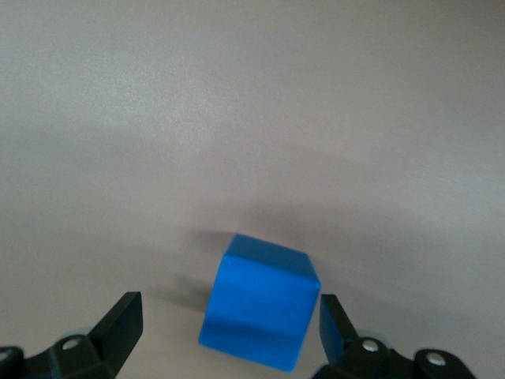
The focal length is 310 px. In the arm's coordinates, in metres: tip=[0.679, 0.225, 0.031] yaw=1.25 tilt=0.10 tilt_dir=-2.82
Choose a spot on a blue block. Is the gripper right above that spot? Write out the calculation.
Blue block: at (259, 302)
Going straight down, the gripper lands at: (234, 301)
Error right in the picture ≈ 0.014 m
Error up in the picture ≈ 0.008 m
Picture right, in the arm's axes = (cos(yaw), sin(yaw)) = (cos(1.25), sin(1.25)) = (0.315, 0.949)
Picture up, in the arm's axes = (-sin(yaw), cos(yaw)) = (-0.949, 0.315)
Move = error right × picture right + error up × picture up = 0.014 × (0.315, 0.949) + 0.008 × (-0.949, 0.315) = (-0.003, 0.016) m
Target = tip + move = (0.679, 0.225) + (-0.003, 0.016) = (0.676, 0.241) m
Distance to move = √((-0.003)² + 0.016²) = 0.016 m
Lined up (within 0.02 m)? 0.016 < 0.02, so yes
